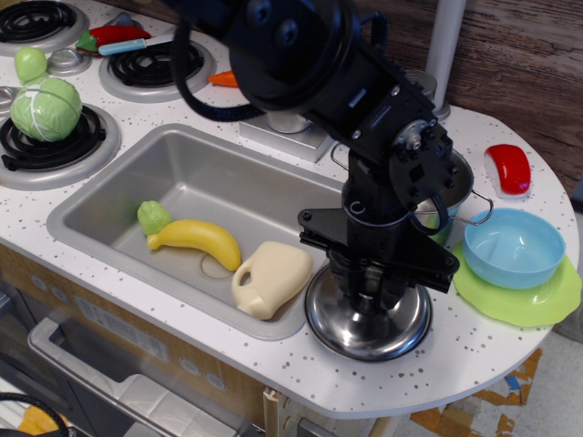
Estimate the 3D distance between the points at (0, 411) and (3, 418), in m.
0.004
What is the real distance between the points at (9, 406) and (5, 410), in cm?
0.2
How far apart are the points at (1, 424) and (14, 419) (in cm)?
0.6
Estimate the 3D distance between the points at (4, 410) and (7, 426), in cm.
0.9
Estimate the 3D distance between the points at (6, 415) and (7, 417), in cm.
0.1
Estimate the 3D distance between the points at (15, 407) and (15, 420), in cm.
0.7
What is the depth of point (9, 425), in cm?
26.3
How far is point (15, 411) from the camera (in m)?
0.267
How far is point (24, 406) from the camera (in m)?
0.269
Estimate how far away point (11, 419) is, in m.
0.265
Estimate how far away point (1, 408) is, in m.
0.269
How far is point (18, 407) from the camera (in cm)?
26.9
